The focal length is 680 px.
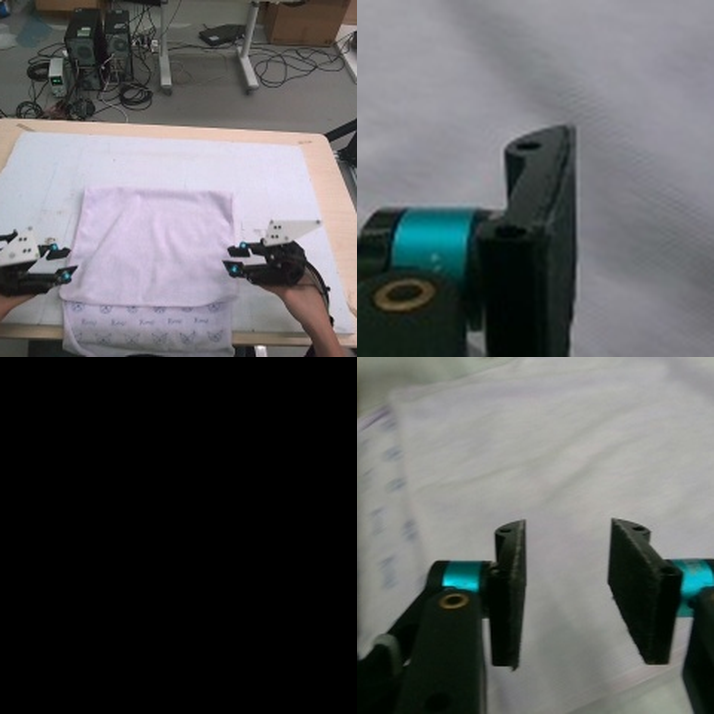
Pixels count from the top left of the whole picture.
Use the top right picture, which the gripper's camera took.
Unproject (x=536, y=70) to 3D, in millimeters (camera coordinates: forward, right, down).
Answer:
(209, 1, -33)

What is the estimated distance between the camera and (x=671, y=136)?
18.9 centimetres

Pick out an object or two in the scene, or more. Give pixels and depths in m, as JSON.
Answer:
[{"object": "towel", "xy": [709, 10], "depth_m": 0.211}]

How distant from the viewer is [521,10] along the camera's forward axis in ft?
0.734

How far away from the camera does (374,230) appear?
0.085 meters

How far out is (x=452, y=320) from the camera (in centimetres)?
6.8

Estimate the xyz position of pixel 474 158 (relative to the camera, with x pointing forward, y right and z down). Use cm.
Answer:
(19.7, -1.7, -0.6)

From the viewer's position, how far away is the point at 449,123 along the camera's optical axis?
0.672ft

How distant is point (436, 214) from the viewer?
86mm

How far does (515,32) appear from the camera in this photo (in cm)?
21.9

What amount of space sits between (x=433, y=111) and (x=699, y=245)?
0.293 ft

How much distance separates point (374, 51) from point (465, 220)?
155mm

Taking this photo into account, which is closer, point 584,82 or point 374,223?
point 374,223

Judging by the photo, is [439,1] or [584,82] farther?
[439,1]

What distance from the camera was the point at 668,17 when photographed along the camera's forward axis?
0.697 feet

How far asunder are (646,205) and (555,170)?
9.3 centimetres
